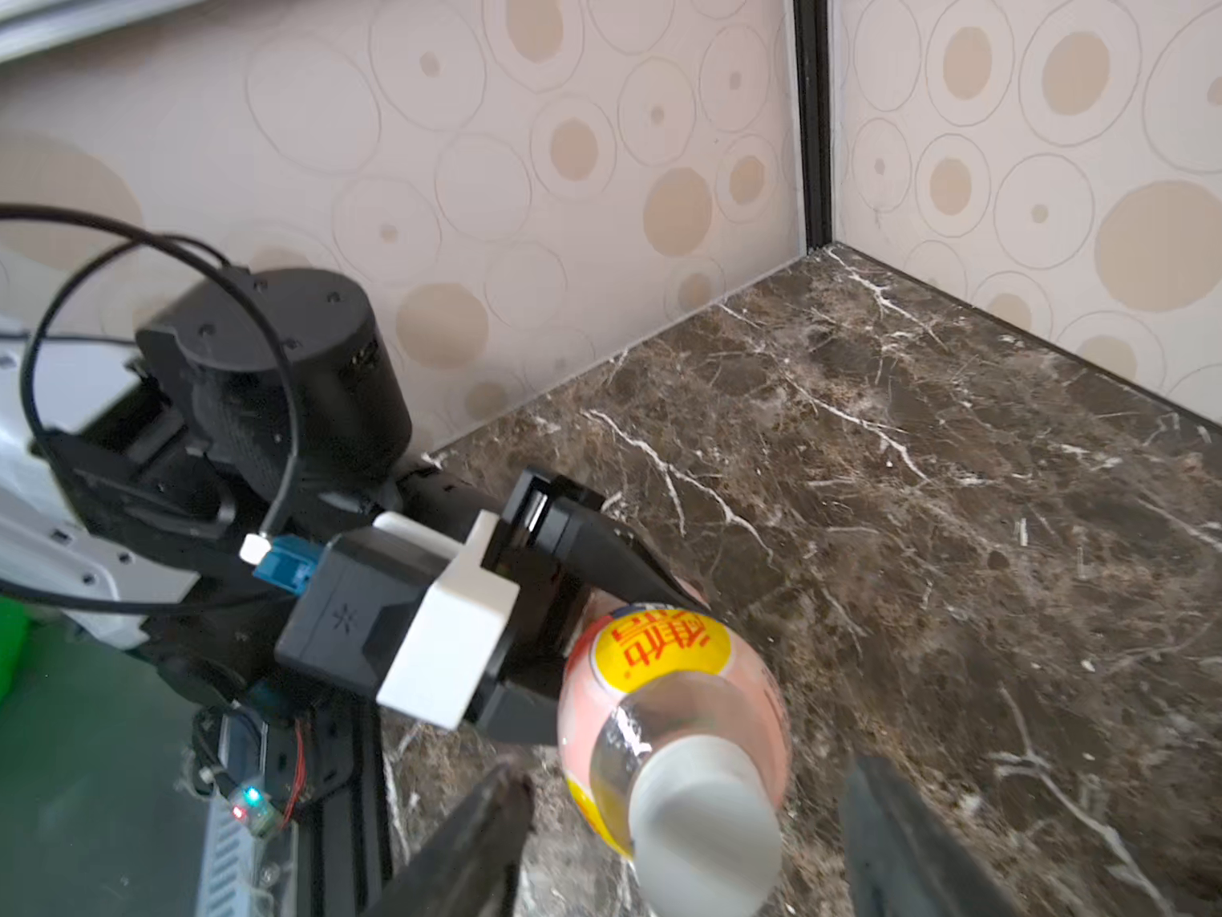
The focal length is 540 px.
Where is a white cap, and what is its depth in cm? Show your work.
Pixel: (698, 813)
Edge pixels: (634, 851), (775, 816)
Size in pixels = √((775 − 634)² + (851 − 816)²) = 145 px
Physical size ≈ 2.8 cm
Depth = focal length × physical size ÷ size in pixels = 540 × 2.8 ÷ 145 = 10.4 cm
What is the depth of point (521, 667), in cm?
21.2
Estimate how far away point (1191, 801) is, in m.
0.301
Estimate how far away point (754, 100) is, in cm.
69.8
